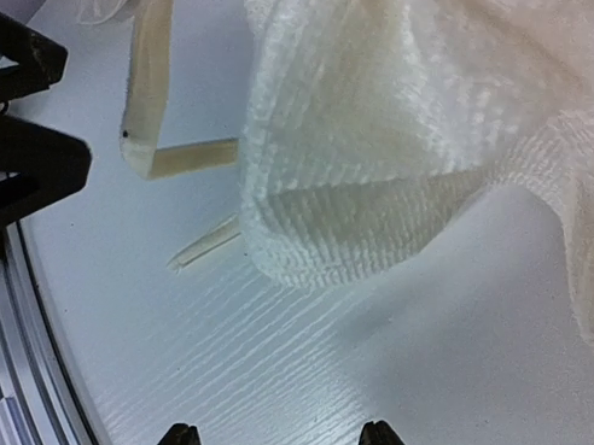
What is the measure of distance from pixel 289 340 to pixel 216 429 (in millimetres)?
59

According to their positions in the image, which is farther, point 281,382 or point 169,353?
point 169,353

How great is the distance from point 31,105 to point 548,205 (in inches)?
14.89

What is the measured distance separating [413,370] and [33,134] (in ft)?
0.502

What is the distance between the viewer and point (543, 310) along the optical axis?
0.139 m

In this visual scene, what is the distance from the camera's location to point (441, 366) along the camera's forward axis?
0.492 ft

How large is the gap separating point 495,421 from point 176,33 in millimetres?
276

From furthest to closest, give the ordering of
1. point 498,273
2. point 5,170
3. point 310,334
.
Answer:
point 310,334 → point 498,273 → point 5,170

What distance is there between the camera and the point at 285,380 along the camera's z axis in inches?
6.78

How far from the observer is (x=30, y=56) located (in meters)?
0.115

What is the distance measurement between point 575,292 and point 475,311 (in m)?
0.042

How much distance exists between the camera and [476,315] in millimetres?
149

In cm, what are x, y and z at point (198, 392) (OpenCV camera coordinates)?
(-4.8, 8.3, 18.7)

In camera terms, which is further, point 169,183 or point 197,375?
point 169,183

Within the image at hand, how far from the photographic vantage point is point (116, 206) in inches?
9.09

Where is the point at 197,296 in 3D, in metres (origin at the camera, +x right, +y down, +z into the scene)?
(-0.049, 0.036, 0.197)

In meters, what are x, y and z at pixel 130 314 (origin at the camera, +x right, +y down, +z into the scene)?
(-0.091, 0.050, 0.211)

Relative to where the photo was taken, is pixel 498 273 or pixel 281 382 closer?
pixel 498 273

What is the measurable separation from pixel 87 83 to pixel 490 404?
319 mm

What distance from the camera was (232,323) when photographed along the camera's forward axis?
187 millimetres

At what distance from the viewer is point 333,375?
0.541ft

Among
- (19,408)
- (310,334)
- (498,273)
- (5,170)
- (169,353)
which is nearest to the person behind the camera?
(5,170)

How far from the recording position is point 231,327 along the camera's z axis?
0.187m
